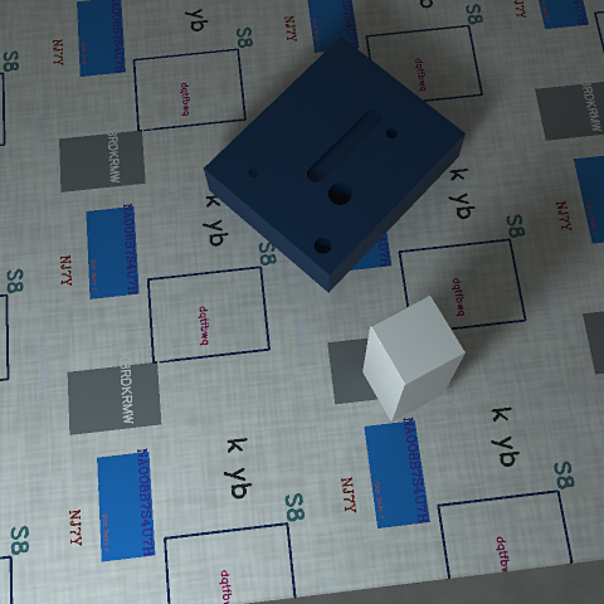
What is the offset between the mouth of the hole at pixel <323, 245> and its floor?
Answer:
About 1.7 cm.
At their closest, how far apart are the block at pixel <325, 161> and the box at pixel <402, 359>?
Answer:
About 7.7 cm.
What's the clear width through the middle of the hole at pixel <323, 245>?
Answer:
About 1.5 cm.
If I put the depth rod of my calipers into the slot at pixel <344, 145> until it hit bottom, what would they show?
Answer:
About 0.8 cm.
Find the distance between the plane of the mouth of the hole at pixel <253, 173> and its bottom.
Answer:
About 0.4 cm.
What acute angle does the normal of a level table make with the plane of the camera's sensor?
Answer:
About 72°.
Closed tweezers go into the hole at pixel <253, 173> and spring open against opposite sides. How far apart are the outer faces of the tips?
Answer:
About 0.9 cm.
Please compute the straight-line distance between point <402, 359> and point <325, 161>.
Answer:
About 23.5 cm.
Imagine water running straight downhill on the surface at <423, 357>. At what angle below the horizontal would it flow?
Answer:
About 0°.
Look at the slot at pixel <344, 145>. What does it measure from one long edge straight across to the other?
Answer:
About 1.5 cm.
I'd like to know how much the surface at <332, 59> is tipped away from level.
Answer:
About 0°.
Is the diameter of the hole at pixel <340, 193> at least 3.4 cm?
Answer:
Nope.
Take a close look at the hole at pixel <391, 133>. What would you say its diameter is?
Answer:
About 1.0 cm.
